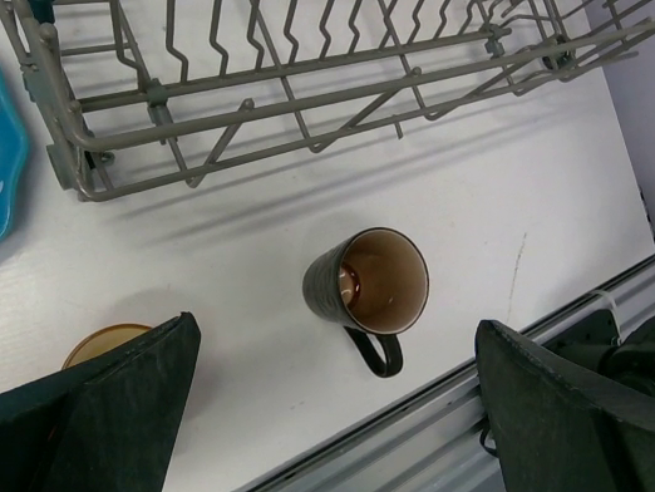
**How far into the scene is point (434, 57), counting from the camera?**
0.463 m

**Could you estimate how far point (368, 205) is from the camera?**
0.409 m

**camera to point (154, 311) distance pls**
0.326 m

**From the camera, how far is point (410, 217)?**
0.426 m

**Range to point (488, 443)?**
0.419 m

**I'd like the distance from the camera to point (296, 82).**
0.397 m

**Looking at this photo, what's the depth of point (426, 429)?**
0.401 m

